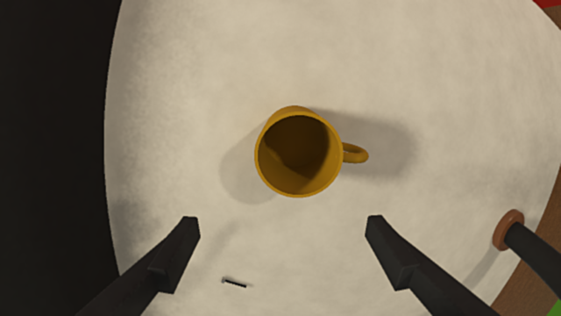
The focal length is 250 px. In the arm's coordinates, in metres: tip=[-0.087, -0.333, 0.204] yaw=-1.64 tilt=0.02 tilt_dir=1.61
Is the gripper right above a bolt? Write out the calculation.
Bolt: pixel (232, 283)
Spot straight below the gripper: (283, 147)
Gap right in the image ≈ -0.080 m
Gap up in the image ≈ -0.218 m
Image right, in the arm's axes = (cos(yaw), sin(yaw)) = (cos(-1.64), sin(-1.64)) = (-0.069, -0.998)
Image up, in the arm's axes = (-sin(yaw), cos(yaw)) = (0.998, -0.069)
Move = gap right × image right + gap up × image up = -0.080 × (-0.069, -0.998) + (-0.218) × (0.998, -0.069) = (-0.212, 0.095) m
Target = tip + move = (-0.087, -0.333) + (-0.212, 0.095) = (-0.299, -0.238) m
Distance to move = √((-0.212)² + 0.095²) = 0.232 m
Lined up (within 0.02 m)? 0.232 ≥ 0.02, so no
